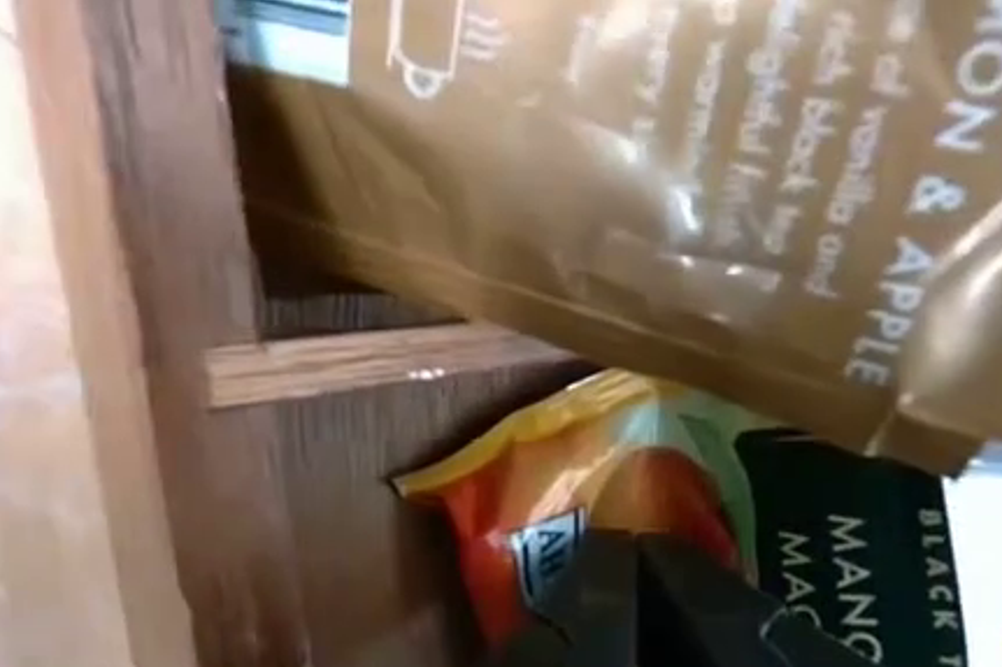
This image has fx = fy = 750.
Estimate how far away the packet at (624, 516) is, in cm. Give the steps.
Real span ~ 8.7 cm
Edges: (402, 491), (951, 554)
Span in pixels = sqrt((951 - 402)**2 + (554 - 491)**2) = 553 px
Depth = focal length * real span / span in pixels = 750 * 8.7 / 553 = 11.8 cm
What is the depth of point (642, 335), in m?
0.08
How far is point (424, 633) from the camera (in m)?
0.12
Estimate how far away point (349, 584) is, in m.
0.11
